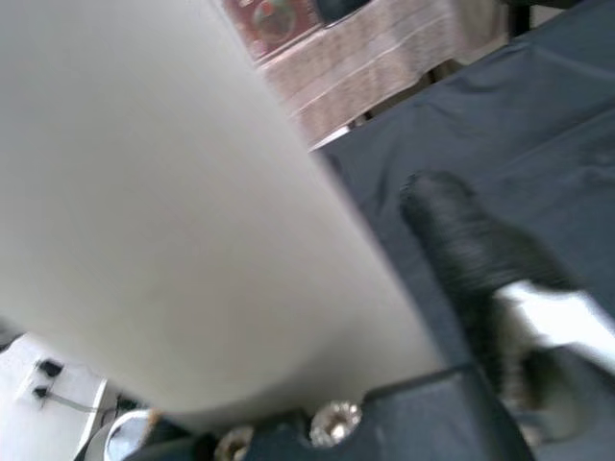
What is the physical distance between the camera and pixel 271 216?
6.0cm

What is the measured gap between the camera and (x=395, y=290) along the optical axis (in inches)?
2.91

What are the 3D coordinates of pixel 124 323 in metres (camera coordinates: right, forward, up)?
(-0.030, 0.063, -0.016)

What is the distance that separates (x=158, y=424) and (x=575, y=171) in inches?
15.86

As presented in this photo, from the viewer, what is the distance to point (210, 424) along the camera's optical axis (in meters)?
0.076

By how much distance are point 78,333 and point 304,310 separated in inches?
1.47

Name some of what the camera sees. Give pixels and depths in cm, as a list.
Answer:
- leg (162, 212): 5.6 cm

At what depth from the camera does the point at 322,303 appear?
0.069 m

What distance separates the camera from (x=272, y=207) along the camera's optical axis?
6.0cm

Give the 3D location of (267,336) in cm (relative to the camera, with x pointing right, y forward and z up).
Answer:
(-0.7, 6.9, -1.9)

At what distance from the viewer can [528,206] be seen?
0.322 m

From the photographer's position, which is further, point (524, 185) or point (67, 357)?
point (524, 185)

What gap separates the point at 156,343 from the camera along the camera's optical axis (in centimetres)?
6.6

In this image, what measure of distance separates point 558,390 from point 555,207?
30.1 centimetres

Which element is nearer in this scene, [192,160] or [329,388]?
[192,160]

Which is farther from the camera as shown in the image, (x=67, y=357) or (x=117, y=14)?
(x=67, y=357)

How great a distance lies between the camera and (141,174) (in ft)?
0.176
